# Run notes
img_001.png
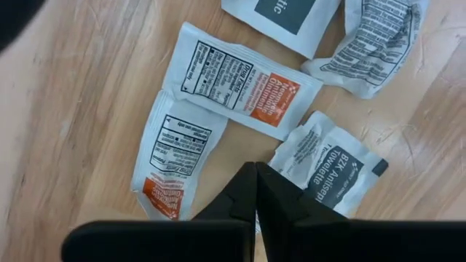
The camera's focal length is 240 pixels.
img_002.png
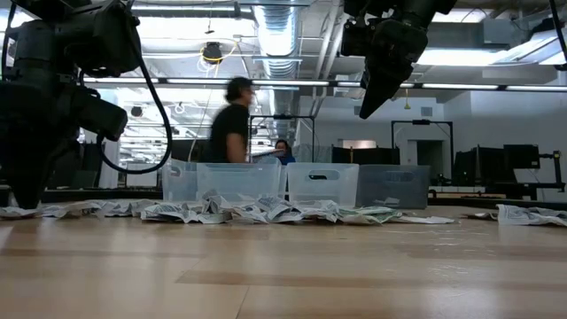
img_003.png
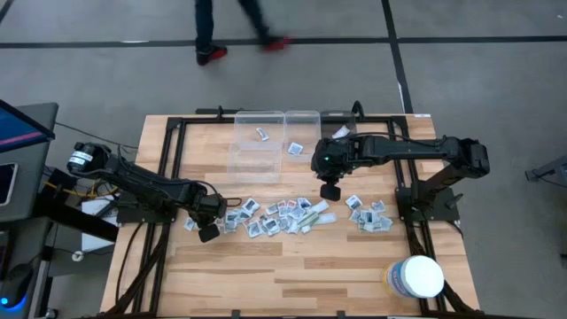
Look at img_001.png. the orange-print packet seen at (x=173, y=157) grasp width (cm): 2.8
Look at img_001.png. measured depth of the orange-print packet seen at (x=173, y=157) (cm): 10.3
